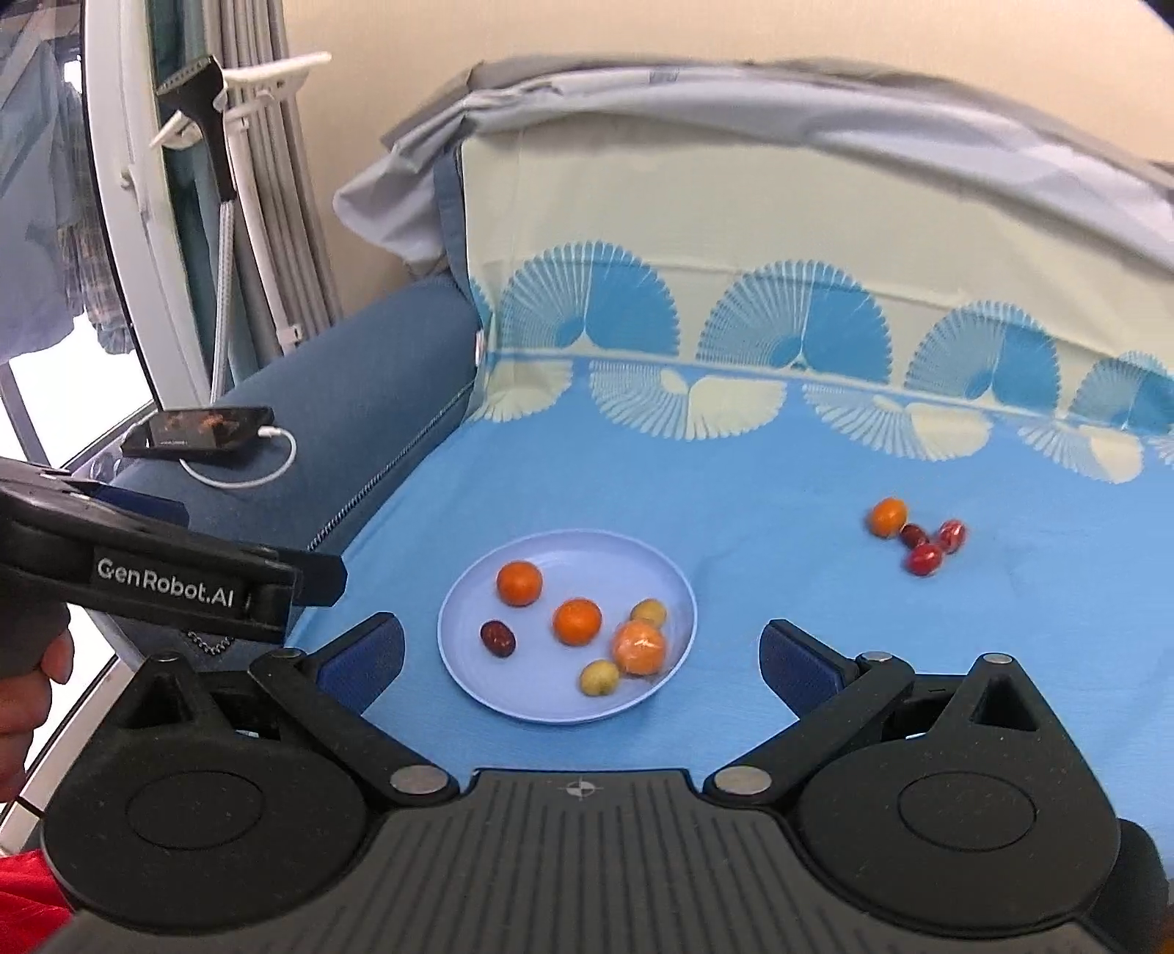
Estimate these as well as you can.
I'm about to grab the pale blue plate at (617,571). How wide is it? Just about 19.9 cm.
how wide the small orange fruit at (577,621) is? It's about 3.8 cm across.
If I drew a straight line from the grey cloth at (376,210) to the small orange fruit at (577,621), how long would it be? They're about 73.6 cm apart.
